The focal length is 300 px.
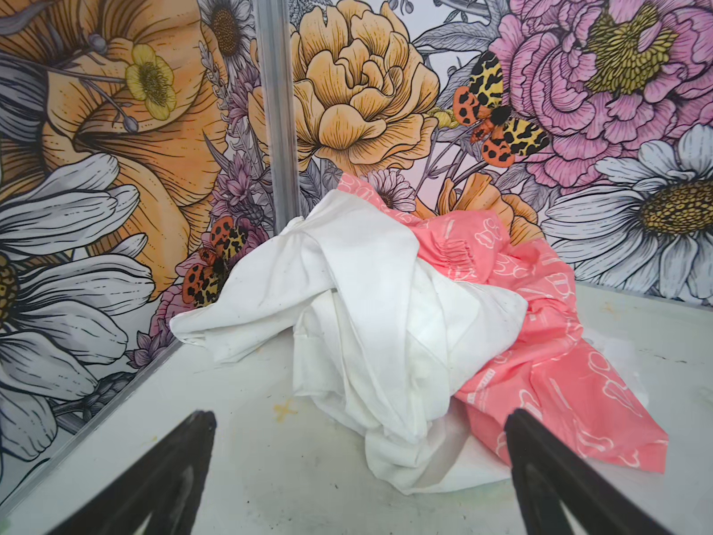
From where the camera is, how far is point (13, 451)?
27.3 cm

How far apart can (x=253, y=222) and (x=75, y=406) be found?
324mm

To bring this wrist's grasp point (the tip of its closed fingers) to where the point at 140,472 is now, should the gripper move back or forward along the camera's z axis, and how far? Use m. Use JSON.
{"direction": "back", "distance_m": 0.028}

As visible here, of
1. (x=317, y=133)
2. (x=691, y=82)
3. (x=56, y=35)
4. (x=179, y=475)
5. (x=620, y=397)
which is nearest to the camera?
(x=179, y=475)

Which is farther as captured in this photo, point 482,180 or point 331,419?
point 482,180

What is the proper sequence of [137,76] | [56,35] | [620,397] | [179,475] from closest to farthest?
[179,475] → [56,35] → [620,397] → [137,76]

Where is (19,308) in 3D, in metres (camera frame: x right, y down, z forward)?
(-0.281, 0.032, 0.255)

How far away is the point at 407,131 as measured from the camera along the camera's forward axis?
49.3 cm

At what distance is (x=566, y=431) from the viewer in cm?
23.4

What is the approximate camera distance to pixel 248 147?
1.598 ft

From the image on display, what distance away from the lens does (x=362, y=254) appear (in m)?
0.254

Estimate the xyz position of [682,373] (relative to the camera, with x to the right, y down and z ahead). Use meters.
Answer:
(0.378, 0.115, 0.347)

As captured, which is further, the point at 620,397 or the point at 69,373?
the point at 69,373

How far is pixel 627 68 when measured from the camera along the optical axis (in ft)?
1.219

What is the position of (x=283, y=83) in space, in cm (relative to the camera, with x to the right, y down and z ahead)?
(-12.5, -29.3, 50.2)

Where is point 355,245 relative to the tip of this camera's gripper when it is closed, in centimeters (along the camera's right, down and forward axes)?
(-0.2, -6.7, 16.8)

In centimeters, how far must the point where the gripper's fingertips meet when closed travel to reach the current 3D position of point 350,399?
13.1

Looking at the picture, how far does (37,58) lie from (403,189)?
0.458 m

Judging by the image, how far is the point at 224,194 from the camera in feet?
1.498

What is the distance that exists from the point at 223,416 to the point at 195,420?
240 millimetres

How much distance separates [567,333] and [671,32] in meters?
0.366

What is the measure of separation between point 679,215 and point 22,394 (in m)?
0.799

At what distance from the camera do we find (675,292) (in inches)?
18.91

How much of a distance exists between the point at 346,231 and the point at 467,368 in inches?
6.12

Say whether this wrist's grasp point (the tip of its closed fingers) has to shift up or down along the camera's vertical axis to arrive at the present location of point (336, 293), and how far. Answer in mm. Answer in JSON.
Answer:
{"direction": "up", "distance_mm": 27}

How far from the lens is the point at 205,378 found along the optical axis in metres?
0.324

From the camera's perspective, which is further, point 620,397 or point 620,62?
point 620,62
